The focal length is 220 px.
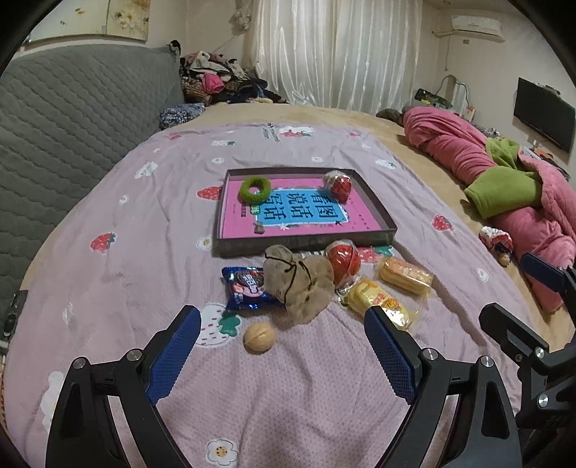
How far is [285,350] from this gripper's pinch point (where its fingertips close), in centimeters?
12.4

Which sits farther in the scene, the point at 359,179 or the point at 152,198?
the point at 359,179

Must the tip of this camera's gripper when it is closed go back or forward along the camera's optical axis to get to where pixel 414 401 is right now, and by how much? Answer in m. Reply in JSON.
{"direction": "back", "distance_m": 0.080}

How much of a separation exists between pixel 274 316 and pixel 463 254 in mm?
395

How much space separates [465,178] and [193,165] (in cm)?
93.2

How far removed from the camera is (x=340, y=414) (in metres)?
0.167

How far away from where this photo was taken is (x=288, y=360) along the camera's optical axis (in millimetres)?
217

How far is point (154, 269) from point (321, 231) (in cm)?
28.2

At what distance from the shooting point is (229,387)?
0.189 m

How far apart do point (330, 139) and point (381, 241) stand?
536 millimetres

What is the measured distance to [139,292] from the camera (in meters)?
0.259

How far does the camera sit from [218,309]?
0.260 meters

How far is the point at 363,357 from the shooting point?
21.4 centimetres

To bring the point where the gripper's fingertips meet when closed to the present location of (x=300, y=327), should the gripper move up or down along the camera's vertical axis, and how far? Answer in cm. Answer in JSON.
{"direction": "down", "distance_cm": 5.9}

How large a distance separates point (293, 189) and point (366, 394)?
16.03 inches

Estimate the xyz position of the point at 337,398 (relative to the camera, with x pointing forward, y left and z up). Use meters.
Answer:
(0.181, -0.053, -0.152)

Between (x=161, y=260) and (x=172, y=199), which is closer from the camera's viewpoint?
(x=161, y=260)

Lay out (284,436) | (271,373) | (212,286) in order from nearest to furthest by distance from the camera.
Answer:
(284,436), (271,373), (212,286)

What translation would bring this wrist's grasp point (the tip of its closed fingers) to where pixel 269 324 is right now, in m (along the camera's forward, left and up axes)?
(0.104, 0.017, -0.051)

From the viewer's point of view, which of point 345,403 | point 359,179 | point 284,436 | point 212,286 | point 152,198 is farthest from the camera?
point 359,179

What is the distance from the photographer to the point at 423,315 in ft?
0.834

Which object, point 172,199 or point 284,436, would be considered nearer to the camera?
point 284,436

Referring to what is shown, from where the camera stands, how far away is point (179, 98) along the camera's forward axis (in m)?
1.203

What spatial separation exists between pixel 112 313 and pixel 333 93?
2858mm

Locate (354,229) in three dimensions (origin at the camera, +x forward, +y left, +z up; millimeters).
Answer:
(388, -126, 31)

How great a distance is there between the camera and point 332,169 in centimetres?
50.3

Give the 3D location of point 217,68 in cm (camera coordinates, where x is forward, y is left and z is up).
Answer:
(137.5, 57.4, 151.5)
